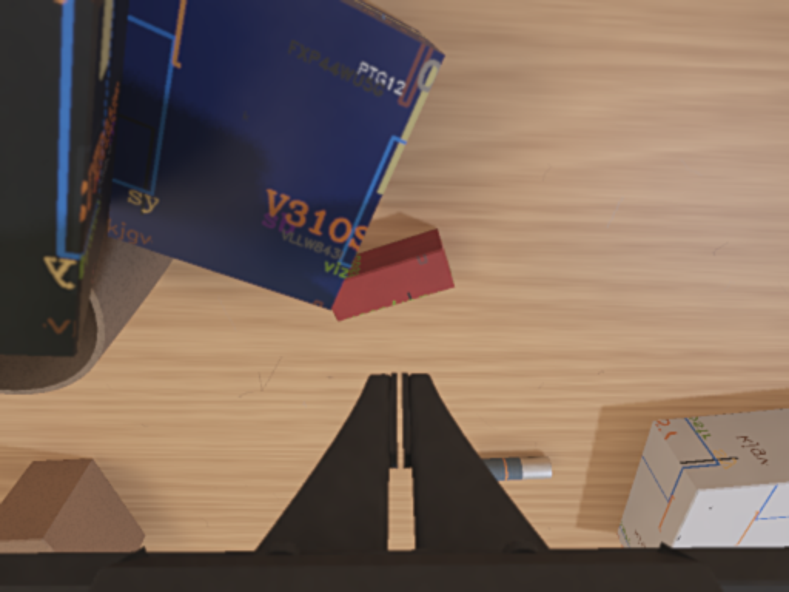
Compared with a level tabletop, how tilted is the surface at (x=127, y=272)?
90 degrees.
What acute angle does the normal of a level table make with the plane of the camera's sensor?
56 degrees.
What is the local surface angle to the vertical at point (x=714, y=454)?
0 degrees.
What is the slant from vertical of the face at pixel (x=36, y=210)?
70 degrees.
